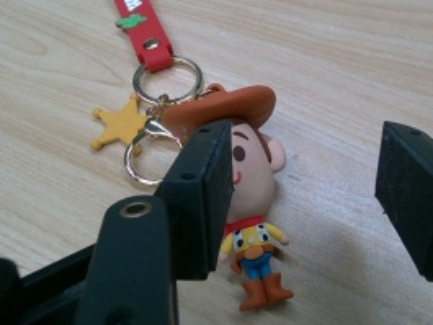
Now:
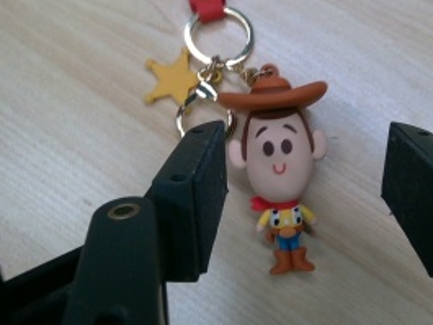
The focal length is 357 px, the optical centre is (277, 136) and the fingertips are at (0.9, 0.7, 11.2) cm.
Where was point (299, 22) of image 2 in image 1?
[245, 60]
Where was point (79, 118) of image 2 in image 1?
[17, 175]
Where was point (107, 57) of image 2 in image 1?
[52, 114]
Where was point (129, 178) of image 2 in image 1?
[71, 230]
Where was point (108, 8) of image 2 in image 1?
[57, 73]
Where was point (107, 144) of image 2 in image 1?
[47, 197]
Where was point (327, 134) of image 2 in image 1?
[286, 153]
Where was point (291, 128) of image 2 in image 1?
[242, 135]
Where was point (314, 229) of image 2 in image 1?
[285, 251]
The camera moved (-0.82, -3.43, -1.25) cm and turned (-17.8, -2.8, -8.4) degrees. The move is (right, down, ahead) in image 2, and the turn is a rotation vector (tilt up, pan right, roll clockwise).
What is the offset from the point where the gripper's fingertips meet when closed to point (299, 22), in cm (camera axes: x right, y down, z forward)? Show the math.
Match in image 1: (245, 60)
Lens distortion: small
With the camera's turn undone = (245, 60) rotated by (17.8, 2.8, 8.4) degrees = (281, -71)
Shift in y = -71 − 22 = -93 px
Pixels from centre = -71 − 136 = -207 px
Depth = (focal length × move down − pixels from centre × move ahead) ÷ shift = (357 × (-3.43) − (-207) × (-1.25)) ÷ (-93) = (-1224.51 − 258.75) ÷ (-93) = -1483.26 ÷ (-93) = 15.9 cm
Right of the camera = (x − centre x) × depth ÷ focal length = (299 − 277) × 15.9 ÷ 357 = 1.0 cm
Down from the camera = (y − centre y) × depth ÷ focal length = (22 − 136) × 15.9 ÷ 357 = -5.1 cm
From the fingertips = (right, down, depth) − fingertips = (1.0, -5.1, 15.9) − (0.9, 0.7, 11.2) = (0.1, -5.8, 4.7) cm
Would closing now pinch that exact spot? no
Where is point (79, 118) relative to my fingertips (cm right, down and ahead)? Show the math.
Match in image 1: (17, 175)
Lens distortion: small
With the camera's turn undone = (17, 175) rotated by (17.8, 2.8, 8.4) degrees = (41, 26)
Shift in y = 26 − 118 = -92 px
Pixels from centre = 26 − 136 = -110 px
Depth = (focal length × move down − pixels from centre × move ahead) ÷ shift = (357 × (-3.43) − (-110) × (-1.25)) ÷ (-92) = (-1224.51 − 137.5) ÷ (-92) = -1362.01 ÷ (-92) = 14.8 cm
Right of the camera = (x − centre x) × depth ÷ focal length = (79 − 277) × 14.8 ÷ 357 = -8.2 cm
Down from the camera = (y − centre y) × depth ÷ focal length = (118 − 136) × 14.8 ÷ 357 = -0.7 cm
From the fingertips = (right, down, depth) − fingertips = (-8.2, -0.7, 14.8) − (0.9, 0.7, 11.2) = (-9.1, -1.4, 3.6) cm
Would closing now pinch that exact spot? no
